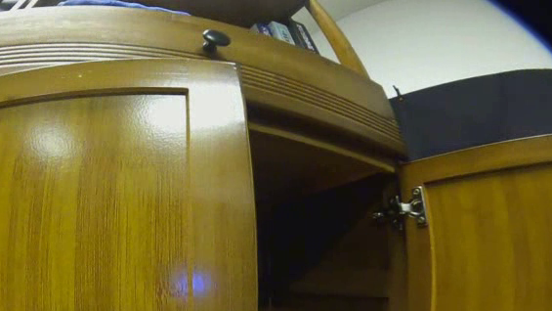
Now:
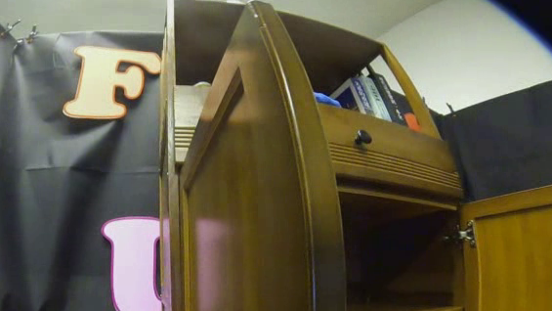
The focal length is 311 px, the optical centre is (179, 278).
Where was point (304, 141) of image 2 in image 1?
moved
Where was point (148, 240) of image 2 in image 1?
out of view
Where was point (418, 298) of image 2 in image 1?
[334, 304]
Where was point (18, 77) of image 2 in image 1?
out of view
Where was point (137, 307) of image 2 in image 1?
out of view
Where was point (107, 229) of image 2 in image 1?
out of view
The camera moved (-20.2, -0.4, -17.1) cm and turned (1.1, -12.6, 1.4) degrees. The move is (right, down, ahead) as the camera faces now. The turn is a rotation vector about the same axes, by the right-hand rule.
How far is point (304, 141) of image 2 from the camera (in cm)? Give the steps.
Same point in image 1: it moved, so can't triangulate
Depth ≈ 10.5 cm
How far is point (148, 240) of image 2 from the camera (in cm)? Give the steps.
Same point in image 1: out of view, so can't triangulate
Depth ≈ 73.7 cm
